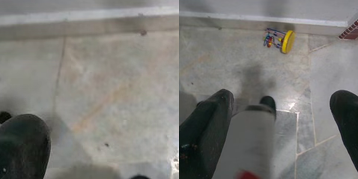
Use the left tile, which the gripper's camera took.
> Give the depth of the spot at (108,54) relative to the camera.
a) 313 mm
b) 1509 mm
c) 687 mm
c
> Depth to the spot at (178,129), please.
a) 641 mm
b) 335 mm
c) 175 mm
a
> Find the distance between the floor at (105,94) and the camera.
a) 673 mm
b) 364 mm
a
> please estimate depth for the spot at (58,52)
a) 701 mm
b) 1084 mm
a
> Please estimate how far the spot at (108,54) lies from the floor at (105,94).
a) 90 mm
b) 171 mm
a
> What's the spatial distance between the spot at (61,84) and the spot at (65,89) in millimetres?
16 mm.
